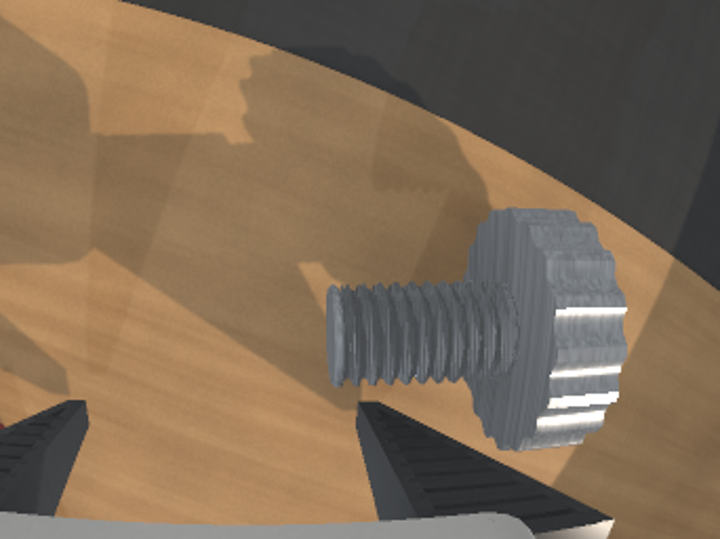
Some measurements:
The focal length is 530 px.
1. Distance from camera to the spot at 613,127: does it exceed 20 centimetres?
Nope
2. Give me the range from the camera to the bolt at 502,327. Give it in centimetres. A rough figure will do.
10
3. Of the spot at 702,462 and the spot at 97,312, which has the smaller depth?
spot at 97,312
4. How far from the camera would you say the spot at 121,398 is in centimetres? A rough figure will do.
12
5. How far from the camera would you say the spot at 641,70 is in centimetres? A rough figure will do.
13
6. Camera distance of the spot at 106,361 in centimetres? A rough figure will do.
12
